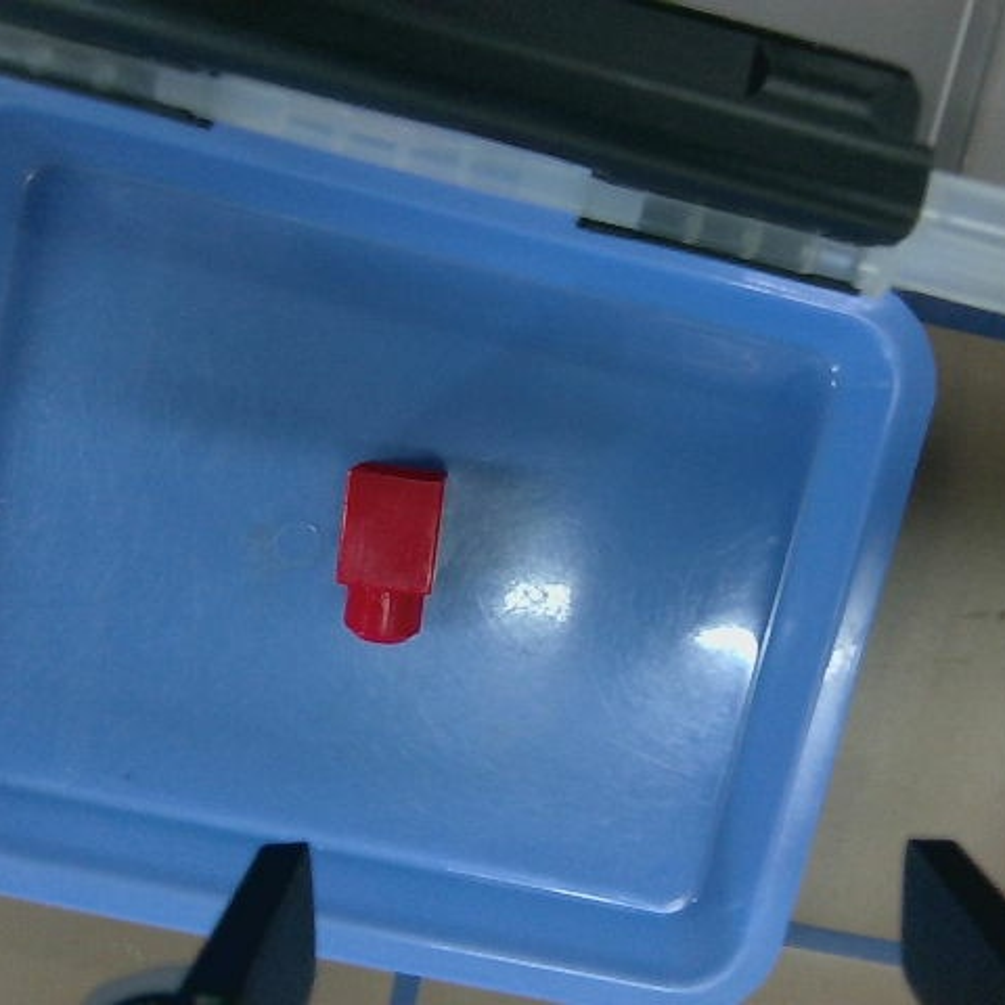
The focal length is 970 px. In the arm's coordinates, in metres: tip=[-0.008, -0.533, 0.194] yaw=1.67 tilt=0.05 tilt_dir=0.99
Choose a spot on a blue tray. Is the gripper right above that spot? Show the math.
Blue tray: pixel (147, 333)
Where the gripper would land: (552, 595)
Error right in the picture ≈ -0.136 m
Error up in the picture ≈ 0.093 m
Picture right, in the arm's axes = (cos(yaw), sin(yaw)) = (cos(1.67), sin(1.67)) = (-0.099, 0.995)
Picture up, in the arm's axes = (-sin(yaw), cos(yaw)) = (-0.995, -0.099)
Move = error right × picture right + error up × picture up = -0.136 × (-0.099, 0.995) + 0.093 × (-0.995, -0.099) = (-0.079, -0.145) m
Target = tip + move = (-0.008, -0.533) + (-0.079, -0.145) = (-0.087, -0.678) m
Distance to move = √((-0.079)² + (-0.145)²) = 0.165 m
Lined up (within 0.02 m)? 0.165 ≥ 0.02, so no
